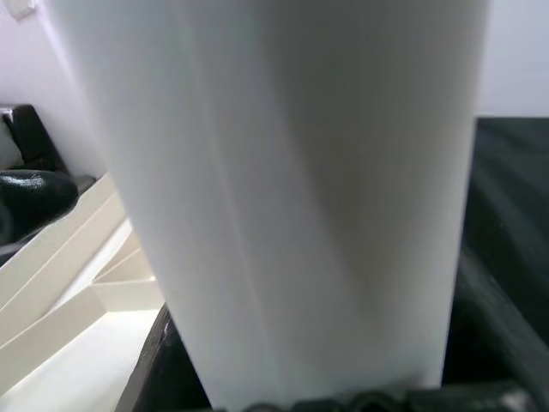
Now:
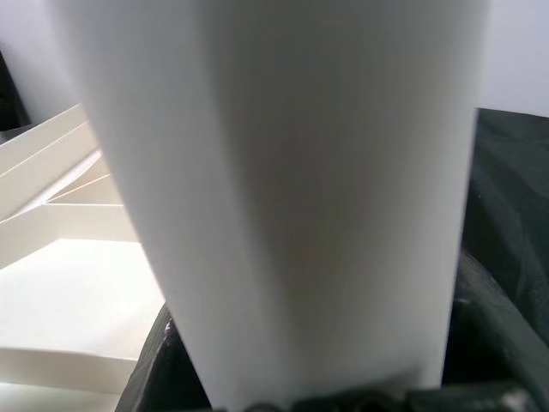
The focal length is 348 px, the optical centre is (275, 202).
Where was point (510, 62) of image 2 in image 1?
[522, 78]
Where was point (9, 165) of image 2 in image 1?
[56, 242]
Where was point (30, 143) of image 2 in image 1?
[72, 218]
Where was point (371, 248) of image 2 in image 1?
out of view
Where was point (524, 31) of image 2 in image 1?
[532, 47]
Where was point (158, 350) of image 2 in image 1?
on the gripper
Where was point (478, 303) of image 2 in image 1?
on the gripper
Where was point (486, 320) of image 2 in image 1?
on the gripper
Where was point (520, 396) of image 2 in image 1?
on the gripper
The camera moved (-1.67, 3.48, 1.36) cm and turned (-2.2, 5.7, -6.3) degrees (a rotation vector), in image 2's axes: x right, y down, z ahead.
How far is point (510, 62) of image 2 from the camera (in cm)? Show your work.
Match in image 1: (522, 78)
Lens distortion: small
Corrected for the turn = (522, 78) rotated by (2.2, -5.7, 6.3) degrees = (488, 96)
Shift in y = 96 − 62 = 34 px
Pixels from centre = 96 − 202 = -106 px
Depth = (focal length × move down − pixels from centre × move ahead) ÷ shift = (348 × 3.48 − (-106) × 1.36) ÷ 34 = (1211.04 − (-144.16)) ÷ 34 = 1355.2 ÷ 34 = 39.9 cm
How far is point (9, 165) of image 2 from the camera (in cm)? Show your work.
Match in image 1: (56, 242)
Lens distortion: small
Corrected for the turn = (56, 242) rotated by (2.2, -5.7, 6.3) degrees = (2, 203)
Shift in y = 203 − 165 = 38 px
Pixels from centre = 203 − 202 = 1 px
Depth = (focal length × move down − pixels from centre × move ahead) ÷ shift = (348 × 3.48 − 1 × 1.36) ÷ 38 = (1211.04 − 1.36) ÷ 38 = 1209.68 ÷ 38 = 31.8 cm
